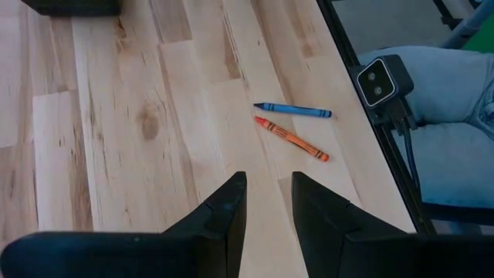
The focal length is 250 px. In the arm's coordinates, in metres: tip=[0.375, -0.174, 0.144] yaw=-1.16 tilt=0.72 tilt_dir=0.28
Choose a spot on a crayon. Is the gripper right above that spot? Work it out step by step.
Crayon: pixel (279, 130)
Going straight down, the gripper lands at: (241, 214)
Error right in the image: about 0.040 m
Error up in the image: about 0.089 m
Image right, in the arm's axes = (cos(yaw), sin(yaw)) = (cos(-1.16), sin(-1.16)) = (0.399, -0.917)
Image up, in the arm's axes = (-sin(yaw), cos(yaw)) = (0.917, 0.399)
Move = error right * image right + error up * image up = 0.040 * (0.399, -0.917) + 0.089 * (0.917, 0.399) = (0.098, -0.001) m
Target = tip + move = (0.375, -0.174) + (0.098, -0.001) = (0.473, -0.175) m
Length of the move = sqrt(0.098^2 + (-0.001)^2) = 0.098 m
Lined up (within 0.02 m)? 0.098 >= 0.02, so no
